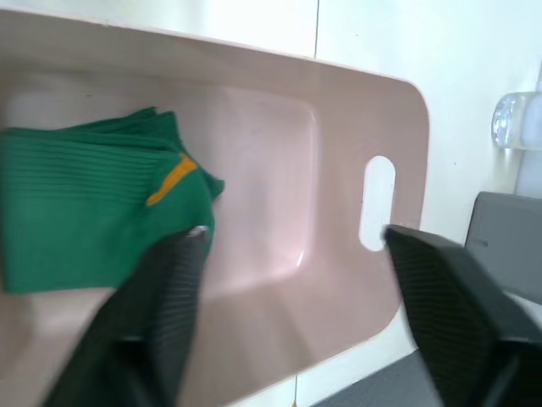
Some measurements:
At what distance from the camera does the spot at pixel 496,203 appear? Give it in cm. 44.7
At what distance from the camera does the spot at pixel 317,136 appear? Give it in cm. 27.8
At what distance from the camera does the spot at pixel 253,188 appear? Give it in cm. 26.5
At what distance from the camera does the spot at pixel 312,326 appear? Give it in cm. 23.5
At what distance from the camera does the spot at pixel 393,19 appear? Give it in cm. 30.5
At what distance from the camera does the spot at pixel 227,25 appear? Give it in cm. 22.4
